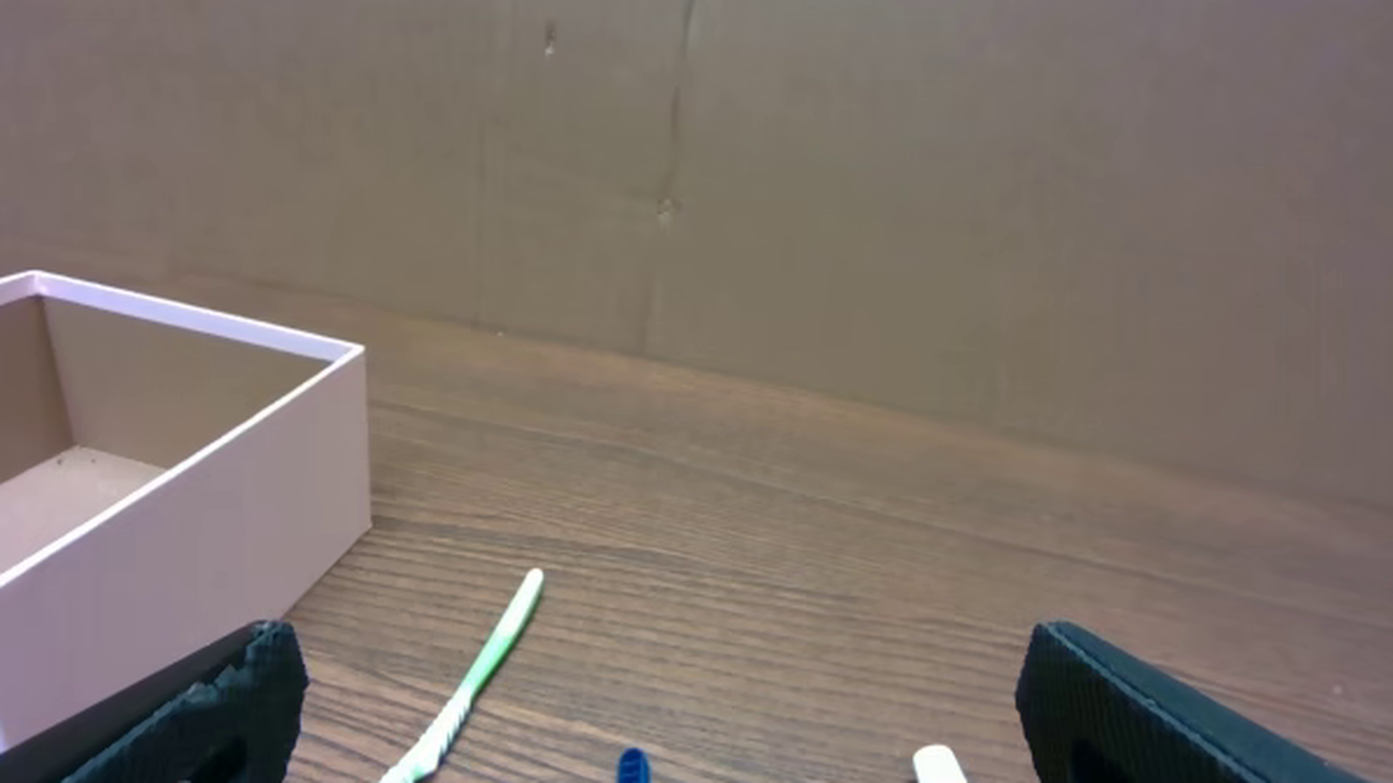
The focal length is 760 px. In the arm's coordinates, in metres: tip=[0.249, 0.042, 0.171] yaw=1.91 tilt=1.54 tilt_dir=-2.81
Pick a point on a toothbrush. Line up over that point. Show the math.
Toothbrush: pixel (415, 767)
Going straight down, the gripper lands: below the image
Error right in the image ≈ -0.061 m
Error up in the image ≈ 0.110 m
Image right, in the arm's axes = (cos(yaw), sin(yaw)) = (cos(1.91), sin(1.91)) = (-0.333, 0.943)
Image up, in the arm's axes = (-sin(yaw), cos(yaw)) = (-0.943, -0.333)
Move = error right · image right + error up · image up = -0.061 · (-0.333, 0.943) + 0.110 · (-0.943, -0.333) = (-0.083, -0.094) m
Target = tip + move = (0.249, 0.042) + (-0.083, -0.094) = (0.166, -0.052) m
Distance to move = √((-0.083)² + (-0.094)²) = 0.125 m
Lined up before the move (within 0.02 m)? 0.125 ≥ 0.02, so no
